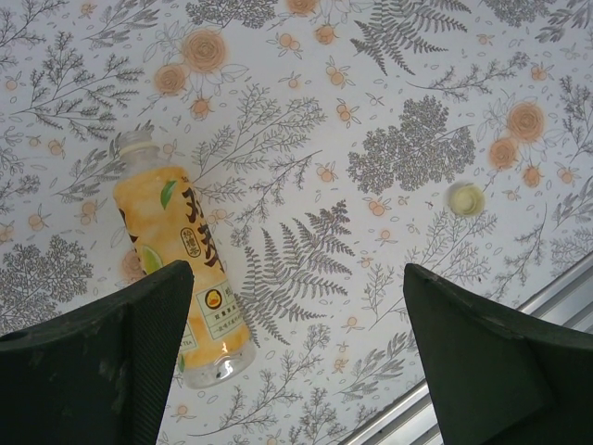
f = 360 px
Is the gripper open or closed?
Open

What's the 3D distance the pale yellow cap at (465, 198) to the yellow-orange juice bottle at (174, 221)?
Approx. 27.5 cm

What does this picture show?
A bottle with a yellow-orange label lies on a floral-patterned surface near a small pale yellow cap, with two dark gripper fingers at the bottom of the view.

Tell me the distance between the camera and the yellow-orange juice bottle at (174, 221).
Approx. 27.8 cm

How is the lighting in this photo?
Dim and somewhat dull

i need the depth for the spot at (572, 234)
Approx. 36.9 cm

